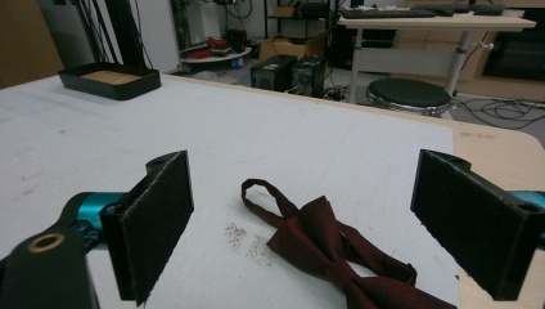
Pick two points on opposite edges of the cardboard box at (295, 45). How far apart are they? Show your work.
Real size ~ 62.8 cm
Edge pixels: (260, 51), (323, 42)
Apparent size = sqrt((323 - 260)**2 + (51 - 42)**2) = 64 px
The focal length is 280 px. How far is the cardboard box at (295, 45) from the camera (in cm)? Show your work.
Depth = focal length * real size / apparent size = 280 * 62.8 / 64 = 274.8 cm
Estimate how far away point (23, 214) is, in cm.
25.6
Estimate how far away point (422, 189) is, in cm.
9.6
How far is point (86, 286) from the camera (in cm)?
4.6
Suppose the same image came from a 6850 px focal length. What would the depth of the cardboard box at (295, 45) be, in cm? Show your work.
Depth = focal length * real size / apparent size = 6850 * 62.8 / 64 = 6721.6 cm
